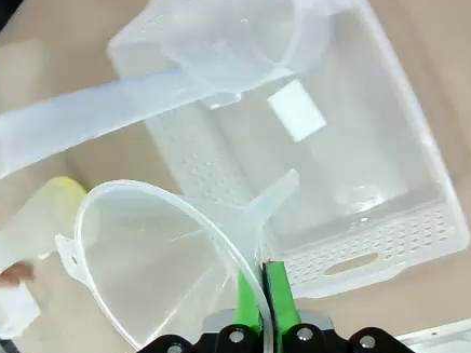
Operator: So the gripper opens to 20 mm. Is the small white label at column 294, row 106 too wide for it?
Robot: Yep.
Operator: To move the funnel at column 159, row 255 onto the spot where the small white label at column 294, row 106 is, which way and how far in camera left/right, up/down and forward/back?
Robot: Right: 86 mm; up: 109 mm; forward: 175 mm.
